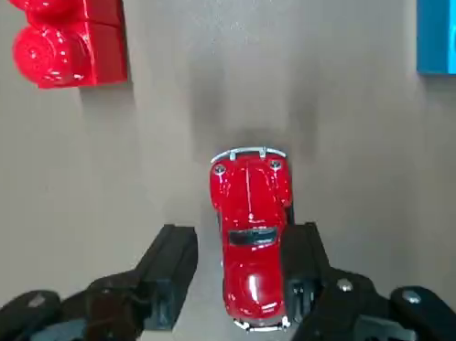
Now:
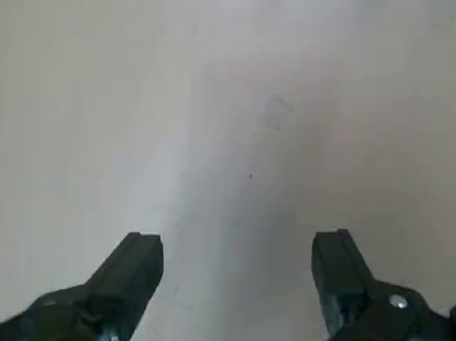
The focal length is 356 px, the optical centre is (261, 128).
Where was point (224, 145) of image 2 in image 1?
out of view
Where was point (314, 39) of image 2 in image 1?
hidden
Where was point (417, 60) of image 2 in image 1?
[446, 239]
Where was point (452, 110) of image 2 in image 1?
out of view
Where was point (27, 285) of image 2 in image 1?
out of view
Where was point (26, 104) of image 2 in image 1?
out of view
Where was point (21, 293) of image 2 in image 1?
out of view
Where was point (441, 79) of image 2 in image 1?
out of view
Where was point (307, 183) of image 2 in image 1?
out of view
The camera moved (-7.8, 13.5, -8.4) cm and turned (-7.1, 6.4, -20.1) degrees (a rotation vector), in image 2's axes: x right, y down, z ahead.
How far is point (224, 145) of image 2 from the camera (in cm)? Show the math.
Match in image 1: out of view, so can't triangulate
Depth ≈ 34.5 cm
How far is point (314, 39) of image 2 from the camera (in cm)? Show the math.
Match in image 1: hidden, so can't triangulate
Depth ≈ 31.7 cm
